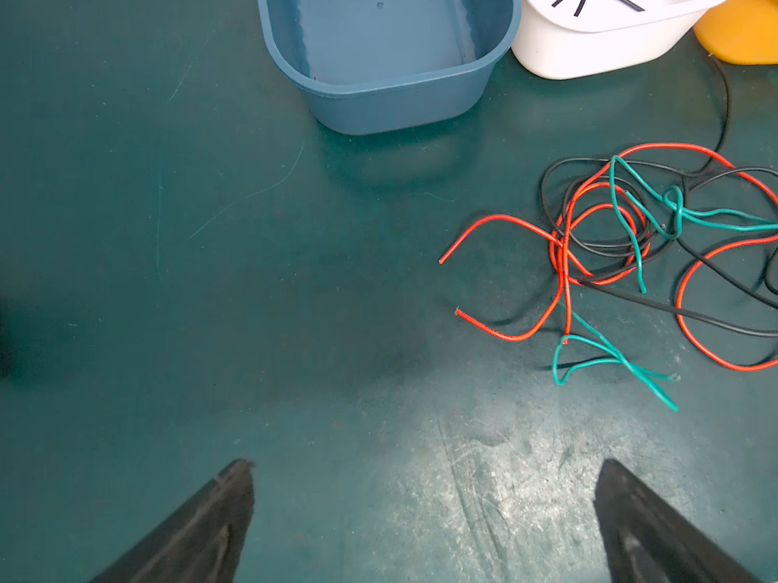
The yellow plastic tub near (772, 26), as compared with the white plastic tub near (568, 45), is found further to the right in the image.
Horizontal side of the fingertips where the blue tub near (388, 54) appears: left
